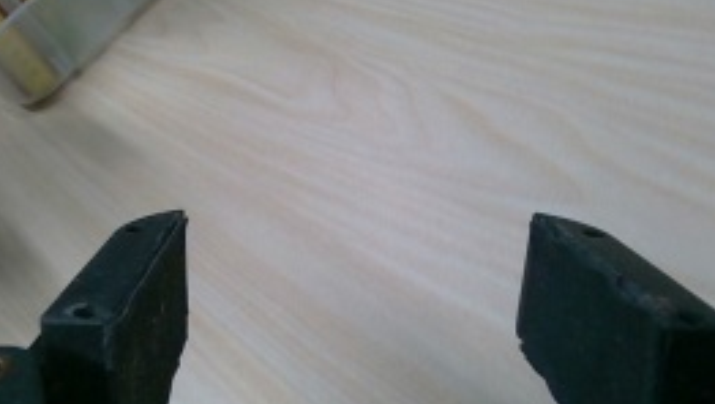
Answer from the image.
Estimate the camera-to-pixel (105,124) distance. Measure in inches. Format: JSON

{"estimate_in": 11.5}

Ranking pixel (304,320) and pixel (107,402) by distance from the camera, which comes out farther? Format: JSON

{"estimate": "pixel (304,320)"}

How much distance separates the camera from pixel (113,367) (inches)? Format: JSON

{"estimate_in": 2.5}

